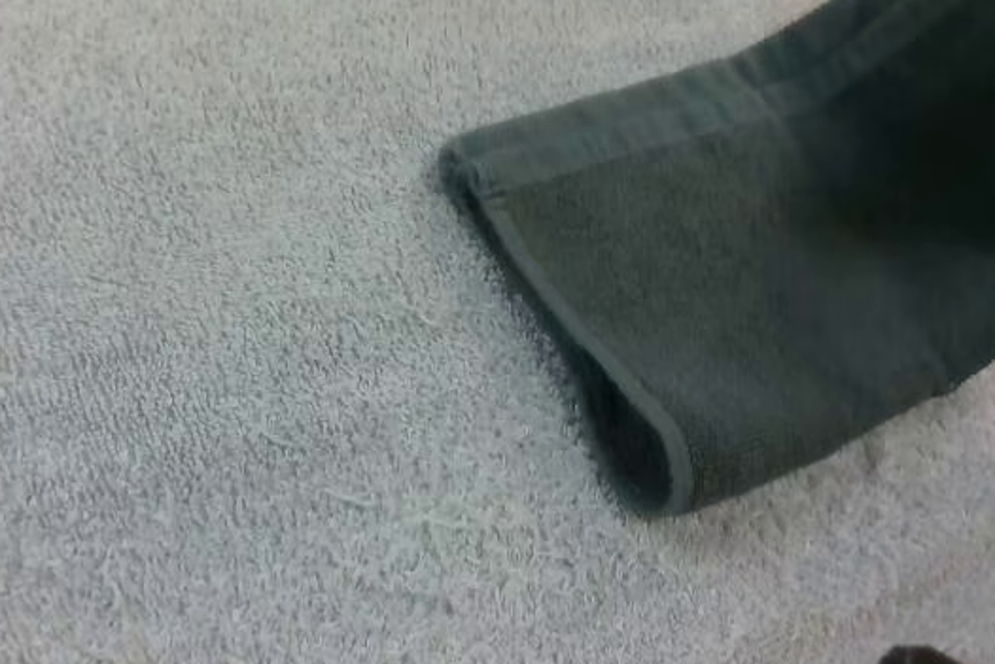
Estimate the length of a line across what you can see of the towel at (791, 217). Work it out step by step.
Physical size: about 14.1 cm
Edges: (732, 59), (870, 426)
Size in the image = sqrt((870 - 732)^2 + (426 - 59)^2) = 392 px
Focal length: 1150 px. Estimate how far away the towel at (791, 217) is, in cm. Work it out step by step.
Distance from the camera = focal length * physical size / size in the image = 1150 * 14.1 / 392 = 41.4 cm
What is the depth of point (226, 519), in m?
0.277
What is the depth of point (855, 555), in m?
0.365
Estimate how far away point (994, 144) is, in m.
0.373
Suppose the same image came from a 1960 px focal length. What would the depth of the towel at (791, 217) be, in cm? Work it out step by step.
Distance from the camera = focal length * physical size / size in the image = 1960 * 14.1 / 392 = 70.5 cm
